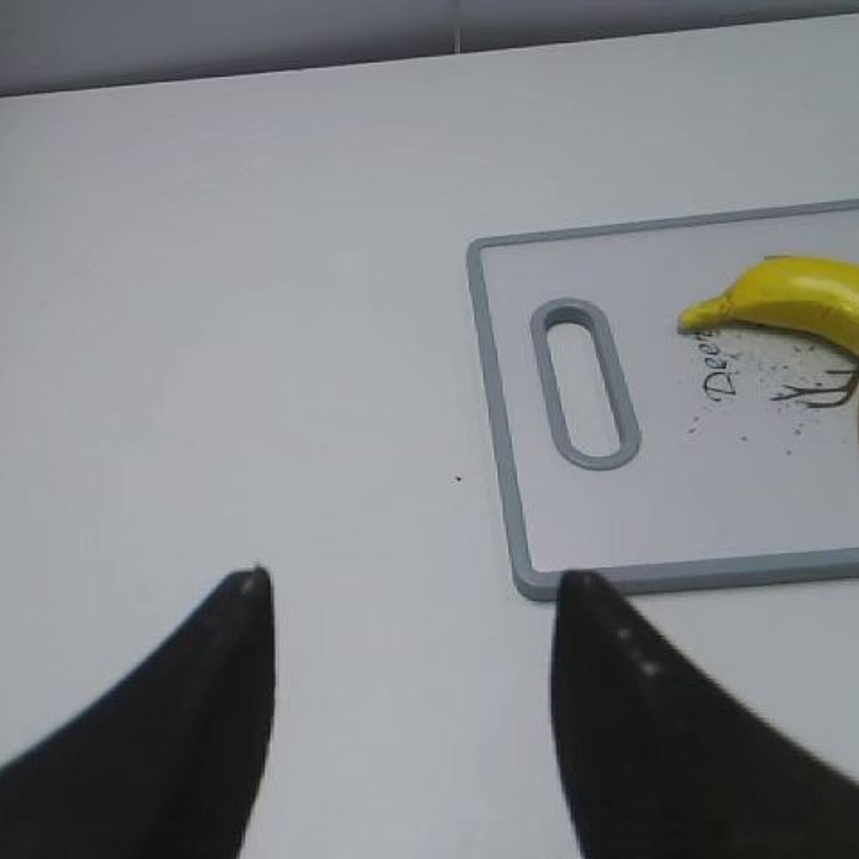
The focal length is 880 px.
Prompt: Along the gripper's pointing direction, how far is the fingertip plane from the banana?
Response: 29.9 cm

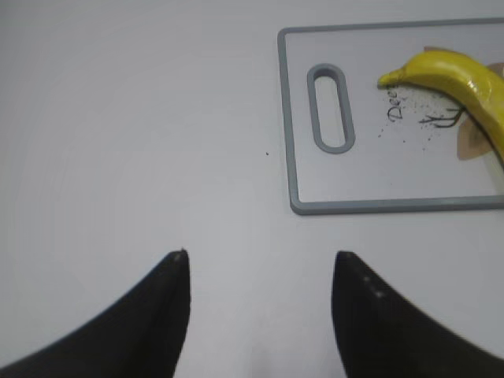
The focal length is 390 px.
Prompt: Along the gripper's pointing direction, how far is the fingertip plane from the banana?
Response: 28.1 cm

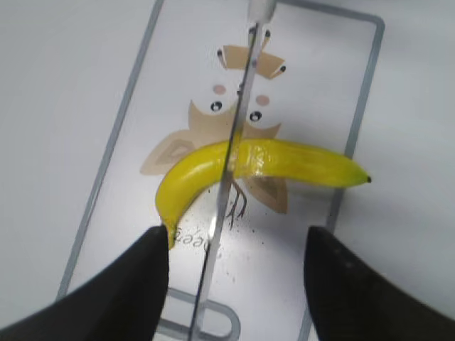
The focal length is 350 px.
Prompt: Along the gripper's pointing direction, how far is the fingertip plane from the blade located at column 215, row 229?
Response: 16.8 cm

